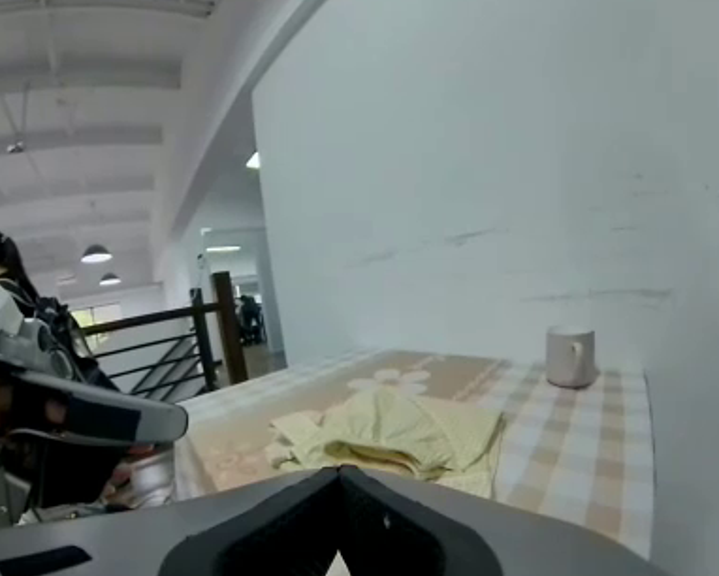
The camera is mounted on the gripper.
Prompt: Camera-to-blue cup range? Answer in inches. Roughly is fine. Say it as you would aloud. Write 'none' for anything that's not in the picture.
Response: none

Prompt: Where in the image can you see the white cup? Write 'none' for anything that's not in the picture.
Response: (571, 356)

